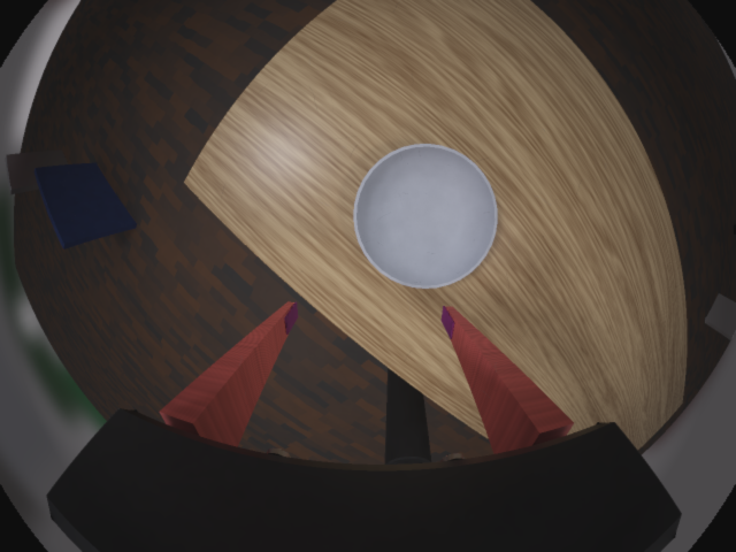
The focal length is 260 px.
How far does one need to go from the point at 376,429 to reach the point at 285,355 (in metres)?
0.651

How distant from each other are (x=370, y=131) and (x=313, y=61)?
11.7 cm

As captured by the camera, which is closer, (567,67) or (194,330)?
(567,67)

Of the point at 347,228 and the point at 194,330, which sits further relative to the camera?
the point at 194,330

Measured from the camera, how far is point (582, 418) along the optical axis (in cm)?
36.5

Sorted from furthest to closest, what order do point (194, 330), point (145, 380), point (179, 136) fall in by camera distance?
point (145, 380), point (194, 330), point (179, 136)

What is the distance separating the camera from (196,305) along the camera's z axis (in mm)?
1129

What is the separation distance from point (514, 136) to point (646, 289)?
371 mm

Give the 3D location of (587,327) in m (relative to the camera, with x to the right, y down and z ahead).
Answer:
(0.340, 0.079, 0.303)

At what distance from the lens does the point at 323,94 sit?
0.798ft

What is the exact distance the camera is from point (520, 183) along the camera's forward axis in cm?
25.6

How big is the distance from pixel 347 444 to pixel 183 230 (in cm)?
146.9

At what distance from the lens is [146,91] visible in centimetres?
78.8

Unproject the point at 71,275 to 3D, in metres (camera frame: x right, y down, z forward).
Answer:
(-2.549, -0.005, 1.213)

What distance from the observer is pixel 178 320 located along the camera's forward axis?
1.173 metres

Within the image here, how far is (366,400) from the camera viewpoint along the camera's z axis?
1213 millimetres

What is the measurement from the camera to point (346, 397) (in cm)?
121.5
